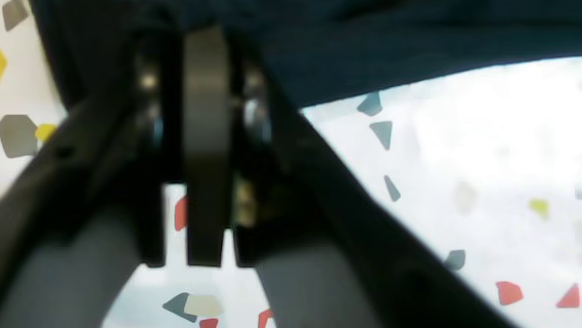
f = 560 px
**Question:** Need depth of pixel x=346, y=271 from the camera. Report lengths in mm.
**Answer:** 69 millimeters.

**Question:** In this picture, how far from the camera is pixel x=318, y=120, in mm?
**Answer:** 177 millimeters.

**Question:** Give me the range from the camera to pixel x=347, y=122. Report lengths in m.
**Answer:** 0.181 meters.

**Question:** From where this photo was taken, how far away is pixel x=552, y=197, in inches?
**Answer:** 8.0 inches.

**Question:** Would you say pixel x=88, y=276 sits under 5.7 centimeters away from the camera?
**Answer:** Nope.

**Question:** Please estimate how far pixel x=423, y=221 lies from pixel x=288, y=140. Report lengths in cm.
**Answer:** 11.8 centimeters.

